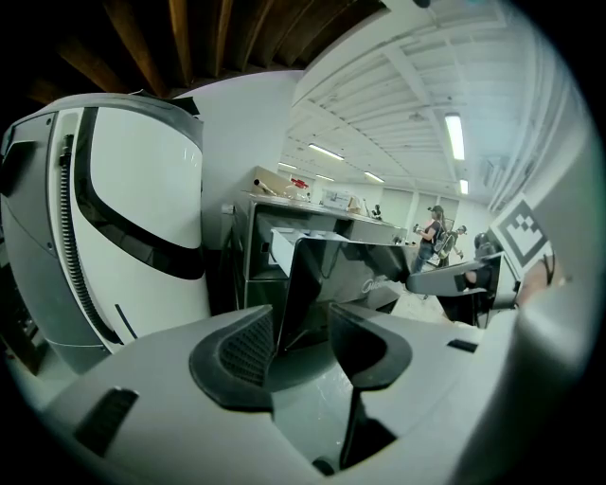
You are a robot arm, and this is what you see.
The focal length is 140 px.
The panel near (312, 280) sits 0.1 m from the camera.
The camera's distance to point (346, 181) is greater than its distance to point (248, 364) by 5.4 m.
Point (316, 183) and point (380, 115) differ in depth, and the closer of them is point (380, 115).
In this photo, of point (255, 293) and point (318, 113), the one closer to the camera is point (255, 293).
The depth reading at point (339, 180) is 5.5 m.
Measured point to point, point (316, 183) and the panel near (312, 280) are 6.0 m apart.
